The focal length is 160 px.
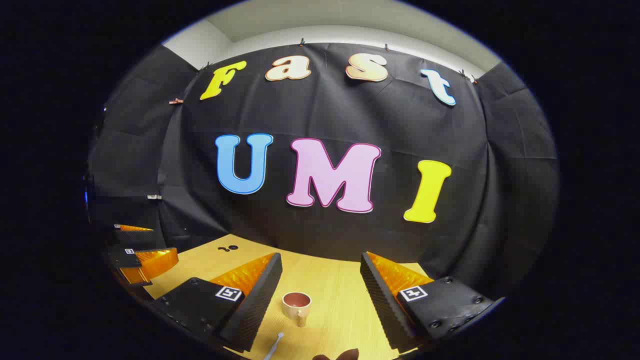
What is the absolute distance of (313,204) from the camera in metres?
0.67

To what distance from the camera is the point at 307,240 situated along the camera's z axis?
0.72 meters

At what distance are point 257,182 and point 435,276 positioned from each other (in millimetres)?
1120

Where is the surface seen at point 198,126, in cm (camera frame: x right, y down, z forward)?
(-71.8, -39.9, 69.9)

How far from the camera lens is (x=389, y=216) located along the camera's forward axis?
2.024ft

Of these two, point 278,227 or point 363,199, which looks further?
point 278,227

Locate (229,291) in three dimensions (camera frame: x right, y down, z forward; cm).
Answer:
(-5.2, 7.0, 6.3)

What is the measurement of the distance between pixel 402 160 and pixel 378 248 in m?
0.45

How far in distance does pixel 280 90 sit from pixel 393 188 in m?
0.71

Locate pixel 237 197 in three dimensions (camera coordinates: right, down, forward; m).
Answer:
(-0.420, 0.070, 0.750)

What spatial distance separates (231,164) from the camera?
27.66 inches

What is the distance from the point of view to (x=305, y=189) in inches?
26.11

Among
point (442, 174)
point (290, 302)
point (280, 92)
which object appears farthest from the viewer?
point (280, 92)

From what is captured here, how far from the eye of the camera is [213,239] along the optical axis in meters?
0.82

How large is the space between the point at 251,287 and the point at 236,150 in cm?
76.5

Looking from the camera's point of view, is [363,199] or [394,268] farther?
[363,199]

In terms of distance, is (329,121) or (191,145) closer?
(329,121)

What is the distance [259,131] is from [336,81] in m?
0.44

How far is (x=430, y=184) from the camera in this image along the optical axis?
22.04 inches

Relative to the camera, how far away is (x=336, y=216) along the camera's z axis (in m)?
0.66

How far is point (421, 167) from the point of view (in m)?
0.56

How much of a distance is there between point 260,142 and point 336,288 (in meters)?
0.76

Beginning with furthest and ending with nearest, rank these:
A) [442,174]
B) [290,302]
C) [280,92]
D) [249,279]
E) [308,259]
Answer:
[308,259] → [280,92] → [442,174] → [290,302] → [249,279]
